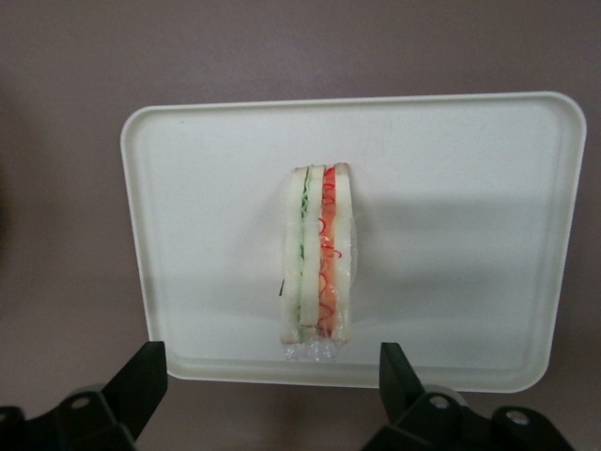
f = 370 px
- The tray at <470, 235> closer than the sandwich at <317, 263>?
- No
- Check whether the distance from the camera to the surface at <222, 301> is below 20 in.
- Yes
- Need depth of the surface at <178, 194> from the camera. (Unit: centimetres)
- Approx. 33.4 cm
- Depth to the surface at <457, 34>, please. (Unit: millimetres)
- Approx. 278 mm
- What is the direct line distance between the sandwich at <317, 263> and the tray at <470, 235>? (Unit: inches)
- Approx. 5.8 in
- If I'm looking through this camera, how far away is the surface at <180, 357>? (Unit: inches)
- Approx. 14.9 in
